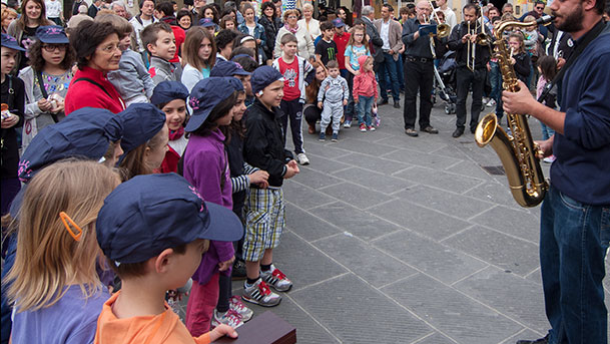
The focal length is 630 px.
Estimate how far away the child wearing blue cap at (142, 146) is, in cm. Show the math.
Opposite edges: (142, 102), (142, 175)
Physical size ≈ 33.9 cm
Size in the image = 175 - 102 = 73 px
Depth = focal length * physical size / size in the image = 630 * 33.9 / 73 = 292.6 cm
